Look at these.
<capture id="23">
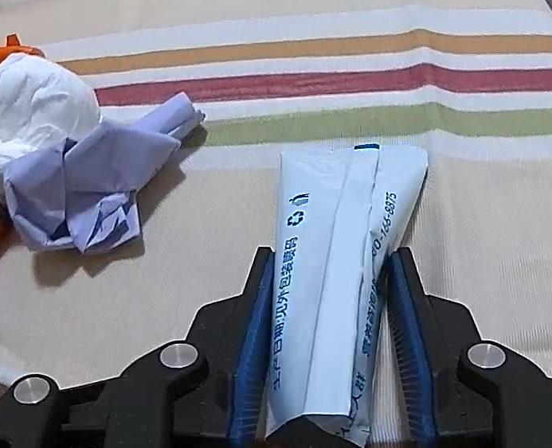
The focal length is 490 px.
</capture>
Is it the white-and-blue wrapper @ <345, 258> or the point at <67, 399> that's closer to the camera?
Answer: The point at <67, 399>.
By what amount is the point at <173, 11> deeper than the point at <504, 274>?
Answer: 95 millimeters.
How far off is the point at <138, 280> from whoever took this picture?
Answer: 143 millimeters.
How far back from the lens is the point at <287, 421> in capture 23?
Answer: 86 millimeters.
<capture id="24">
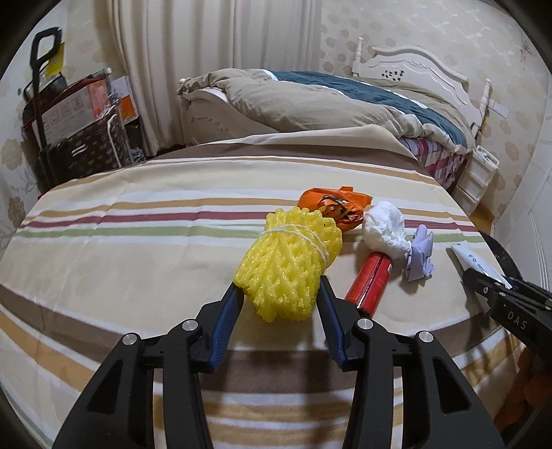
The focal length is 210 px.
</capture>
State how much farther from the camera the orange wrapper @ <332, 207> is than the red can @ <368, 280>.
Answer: 25 millimeters.
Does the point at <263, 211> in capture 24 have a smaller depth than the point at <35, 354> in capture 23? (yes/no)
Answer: No.
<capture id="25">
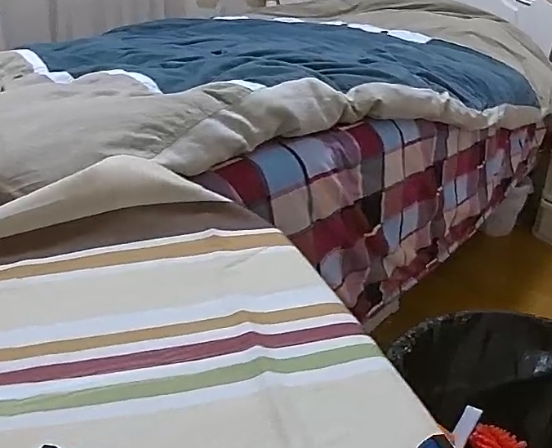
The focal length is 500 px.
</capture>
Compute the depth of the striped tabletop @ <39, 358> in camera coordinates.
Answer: 247 millimeters.
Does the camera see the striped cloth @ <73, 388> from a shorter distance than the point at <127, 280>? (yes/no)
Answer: Yes.
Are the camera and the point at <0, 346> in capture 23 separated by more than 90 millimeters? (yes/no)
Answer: Yes.
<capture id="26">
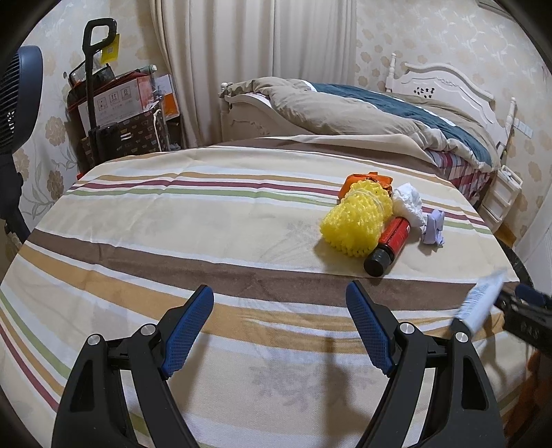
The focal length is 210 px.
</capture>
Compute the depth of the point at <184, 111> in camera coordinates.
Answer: 1418 millimeters.
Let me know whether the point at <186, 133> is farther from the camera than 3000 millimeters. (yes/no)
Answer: No.
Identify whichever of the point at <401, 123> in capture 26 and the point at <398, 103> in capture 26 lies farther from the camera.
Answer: The point at <398, 103> in capture 26.
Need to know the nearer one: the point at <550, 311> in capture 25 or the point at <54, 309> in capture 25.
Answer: The point at <54, 309> in capture 25.
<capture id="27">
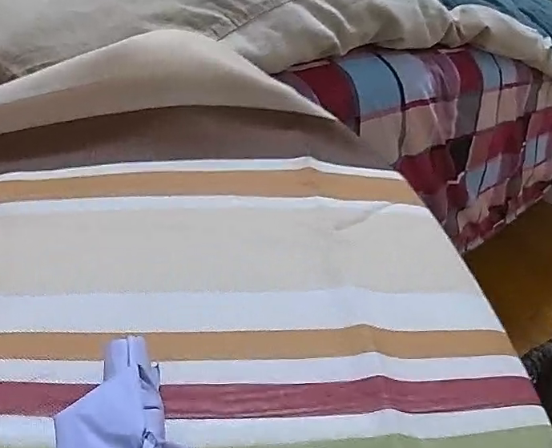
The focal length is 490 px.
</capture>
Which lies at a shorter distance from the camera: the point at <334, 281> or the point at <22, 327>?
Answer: The point at <22, 327>.
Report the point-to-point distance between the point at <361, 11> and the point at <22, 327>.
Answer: 373 millimeters.
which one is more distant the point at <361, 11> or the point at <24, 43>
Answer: The point at <361, 11>.
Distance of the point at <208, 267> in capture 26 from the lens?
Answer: 164 millimeters.
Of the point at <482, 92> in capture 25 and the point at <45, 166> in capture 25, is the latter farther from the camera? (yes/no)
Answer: No.
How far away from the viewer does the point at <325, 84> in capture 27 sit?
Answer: 403 millimeters.
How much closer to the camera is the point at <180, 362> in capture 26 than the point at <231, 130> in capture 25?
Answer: 465 millimeters.
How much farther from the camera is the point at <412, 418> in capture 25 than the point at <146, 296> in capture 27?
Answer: 56 millimeters.
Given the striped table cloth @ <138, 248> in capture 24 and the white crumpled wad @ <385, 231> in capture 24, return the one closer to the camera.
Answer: The white crumpled wad.
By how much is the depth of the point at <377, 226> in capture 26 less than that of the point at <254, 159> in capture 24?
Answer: 117 millimeters.
